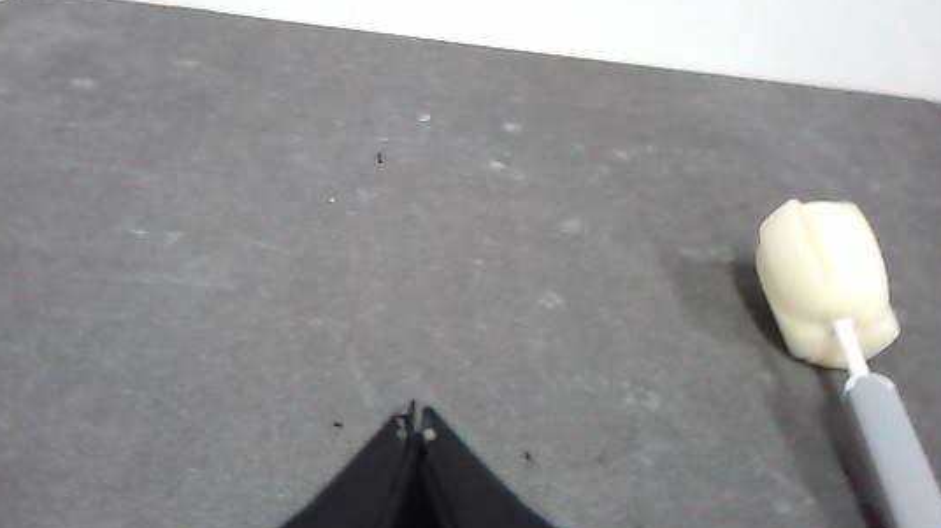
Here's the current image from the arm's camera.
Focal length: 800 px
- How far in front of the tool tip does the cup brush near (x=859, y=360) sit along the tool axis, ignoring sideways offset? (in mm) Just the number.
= 192
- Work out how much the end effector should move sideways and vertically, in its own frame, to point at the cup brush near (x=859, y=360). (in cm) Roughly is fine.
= right by 19, down by 8
